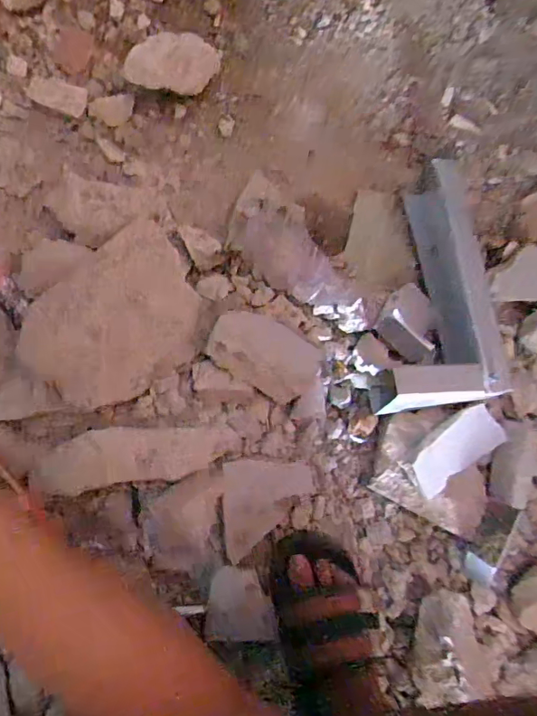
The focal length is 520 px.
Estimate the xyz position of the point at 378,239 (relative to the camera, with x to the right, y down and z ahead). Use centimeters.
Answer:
(15.1, -16.4, 71.1)

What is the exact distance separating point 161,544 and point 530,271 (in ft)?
1.971

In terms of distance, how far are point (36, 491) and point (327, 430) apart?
0.327 meters

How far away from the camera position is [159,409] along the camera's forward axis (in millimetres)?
569

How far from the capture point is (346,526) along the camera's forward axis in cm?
61.5

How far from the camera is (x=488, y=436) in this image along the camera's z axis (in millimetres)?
599

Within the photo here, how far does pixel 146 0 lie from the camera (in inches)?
25.00

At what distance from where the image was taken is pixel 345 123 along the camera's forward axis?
0.697 metres

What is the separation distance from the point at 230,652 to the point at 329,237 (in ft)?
1.566

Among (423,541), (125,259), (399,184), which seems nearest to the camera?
(125,259)

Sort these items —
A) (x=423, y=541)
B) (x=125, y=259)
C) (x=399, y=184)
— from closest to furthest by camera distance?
1. (x=125, y=259)
2. (x=423, y=541)
3. (x=399, y=184)

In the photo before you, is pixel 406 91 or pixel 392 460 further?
pixel 406 91

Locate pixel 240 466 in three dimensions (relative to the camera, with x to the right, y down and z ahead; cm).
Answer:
(-3.2, 12.4, 59.0)

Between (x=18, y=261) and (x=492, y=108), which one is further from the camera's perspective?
(x=492, y=108)

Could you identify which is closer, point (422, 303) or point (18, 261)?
point (18, 261)

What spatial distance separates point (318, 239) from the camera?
0.633 m

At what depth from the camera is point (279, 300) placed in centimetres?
60.8

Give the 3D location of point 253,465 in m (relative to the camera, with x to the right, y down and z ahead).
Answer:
(-0.017, 0.124, 0.596)

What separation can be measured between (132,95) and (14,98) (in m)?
0.134

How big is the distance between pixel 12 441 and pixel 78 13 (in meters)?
0.508

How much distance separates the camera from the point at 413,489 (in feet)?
1.962

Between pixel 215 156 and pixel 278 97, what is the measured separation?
0.122 m

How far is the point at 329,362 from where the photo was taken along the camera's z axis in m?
0.609
